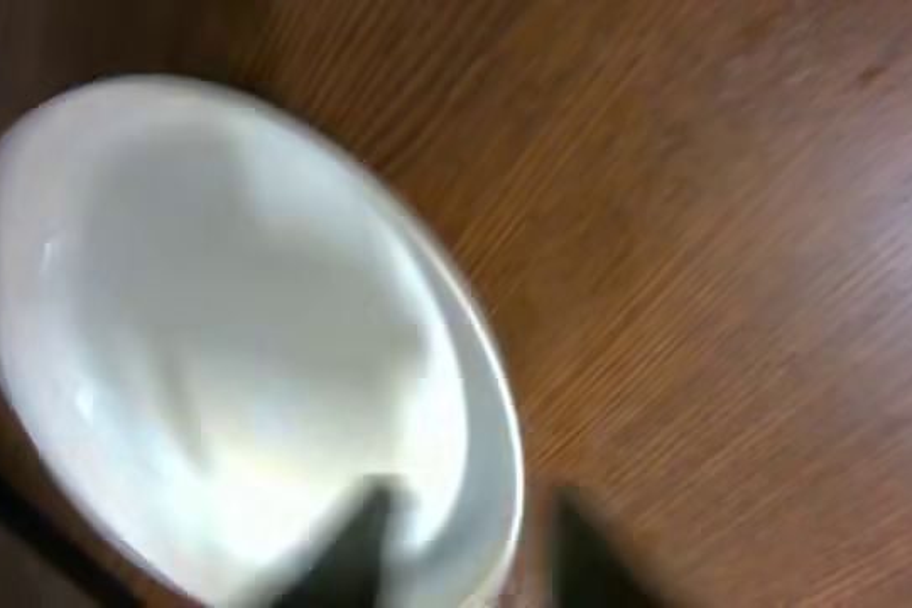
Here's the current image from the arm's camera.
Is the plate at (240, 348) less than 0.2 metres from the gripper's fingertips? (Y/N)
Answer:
Y.
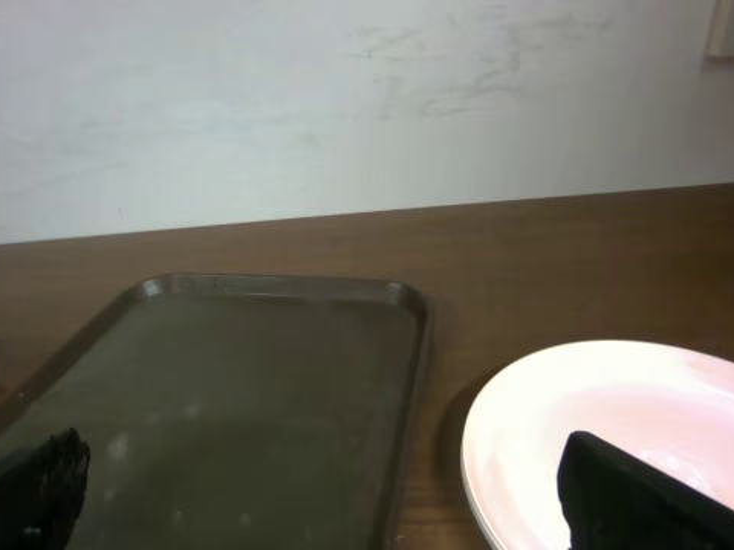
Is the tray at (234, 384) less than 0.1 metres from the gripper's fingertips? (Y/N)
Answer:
N.
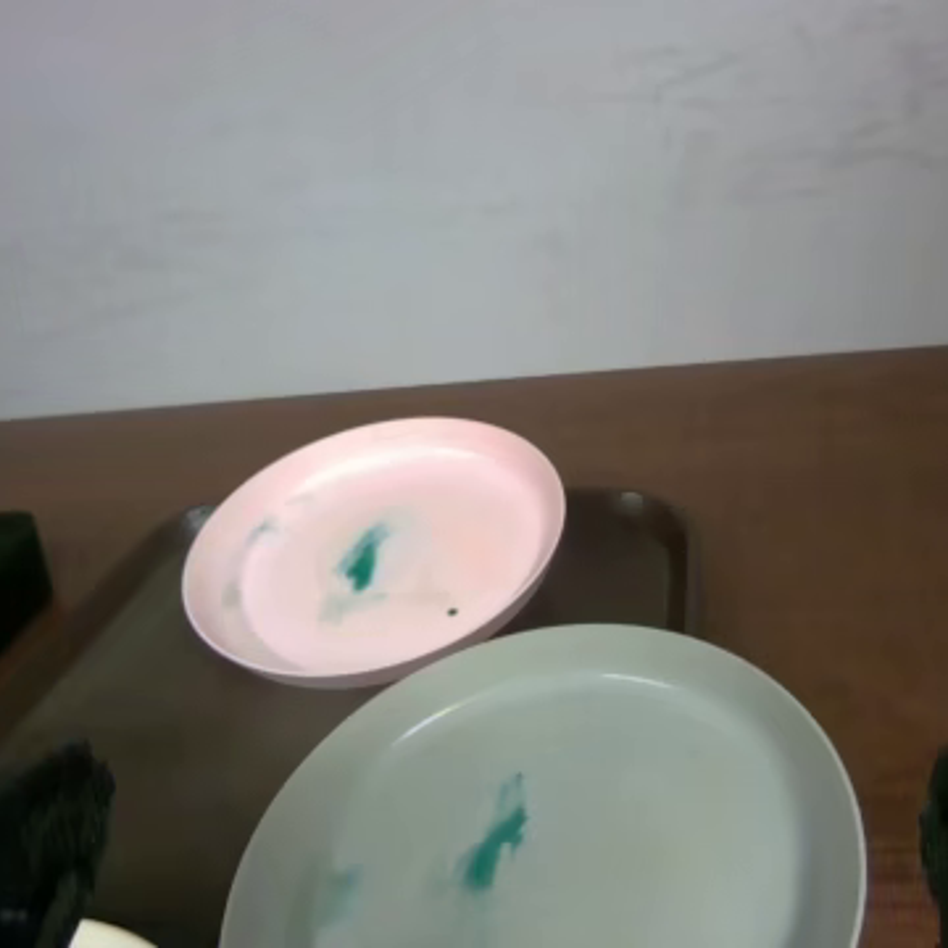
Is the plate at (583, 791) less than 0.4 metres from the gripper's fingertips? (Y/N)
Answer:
Y.
